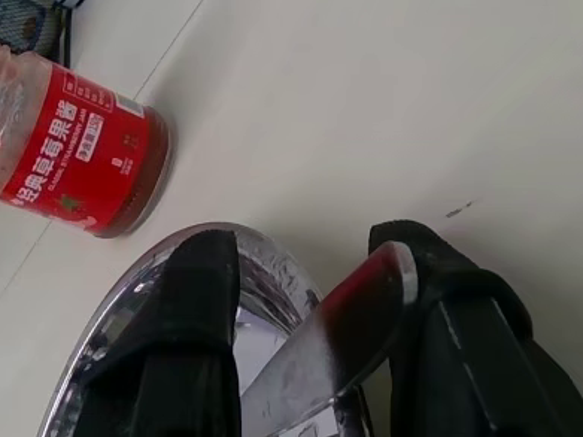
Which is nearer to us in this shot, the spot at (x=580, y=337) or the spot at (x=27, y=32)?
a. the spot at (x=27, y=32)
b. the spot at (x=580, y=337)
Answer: b
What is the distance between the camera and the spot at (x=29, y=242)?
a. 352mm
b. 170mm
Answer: a
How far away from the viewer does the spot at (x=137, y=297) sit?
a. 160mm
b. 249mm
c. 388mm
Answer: a
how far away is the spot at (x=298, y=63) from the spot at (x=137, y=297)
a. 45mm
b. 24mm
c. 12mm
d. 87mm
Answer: d
